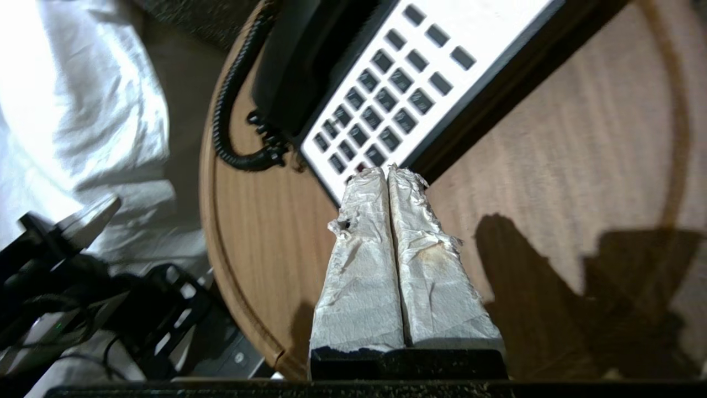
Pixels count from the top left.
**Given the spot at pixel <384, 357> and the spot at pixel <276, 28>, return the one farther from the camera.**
The spot at pixel <276, 28>

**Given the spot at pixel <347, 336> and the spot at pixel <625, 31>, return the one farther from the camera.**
The spot at pixel <625, 31>

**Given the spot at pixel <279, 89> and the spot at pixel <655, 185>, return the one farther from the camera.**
The spot at pixel <279, 89>

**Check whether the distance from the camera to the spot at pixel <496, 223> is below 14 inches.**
Yes

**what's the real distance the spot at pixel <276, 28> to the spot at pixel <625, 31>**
8.1 inches

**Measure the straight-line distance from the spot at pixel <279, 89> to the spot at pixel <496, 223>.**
6.7 inches

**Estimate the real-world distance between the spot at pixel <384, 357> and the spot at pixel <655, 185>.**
7.4 inches

